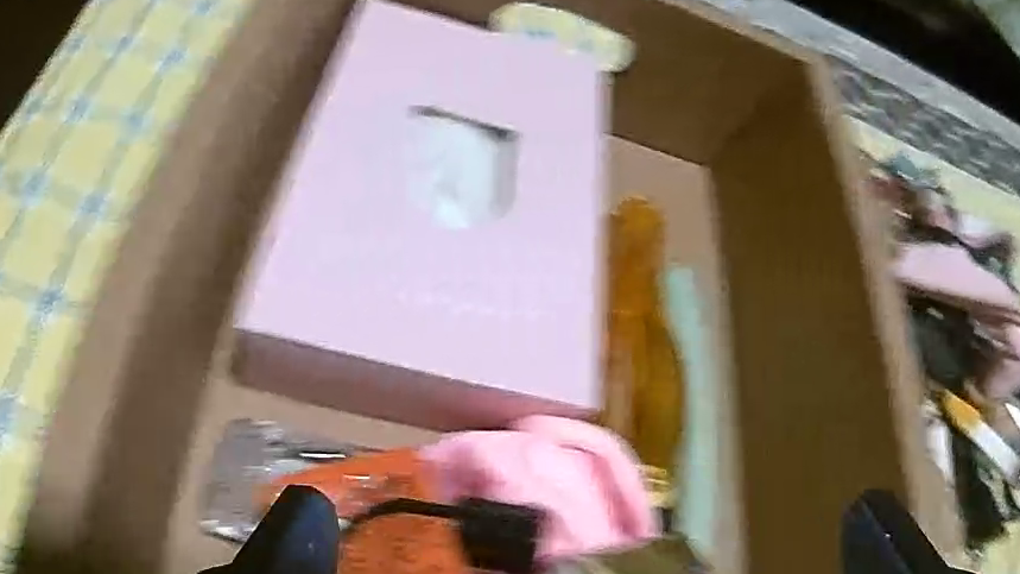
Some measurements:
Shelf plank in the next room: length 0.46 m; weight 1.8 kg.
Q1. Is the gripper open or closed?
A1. Open

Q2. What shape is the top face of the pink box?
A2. Rectangular

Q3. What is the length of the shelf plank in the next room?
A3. The shelf plank is 0.46 m long.

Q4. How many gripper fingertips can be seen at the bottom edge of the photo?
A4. Two

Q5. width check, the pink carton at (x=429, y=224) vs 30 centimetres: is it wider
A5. no

